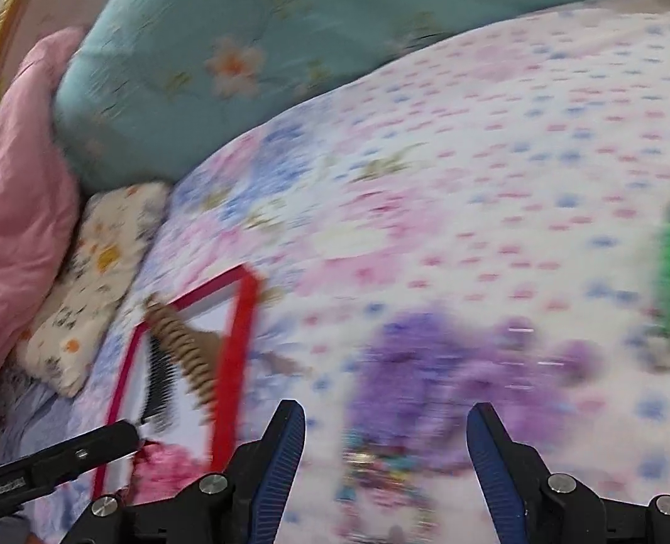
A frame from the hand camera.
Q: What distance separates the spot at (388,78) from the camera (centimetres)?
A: 43.0 centimetres
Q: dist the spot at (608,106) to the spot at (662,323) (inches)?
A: 7.9 inches
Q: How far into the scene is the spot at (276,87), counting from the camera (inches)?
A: 19.9 inches
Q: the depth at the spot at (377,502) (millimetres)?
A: 186 millimetres
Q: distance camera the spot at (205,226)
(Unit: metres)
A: 0.552 metres
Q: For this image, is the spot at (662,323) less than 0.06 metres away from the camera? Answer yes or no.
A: no
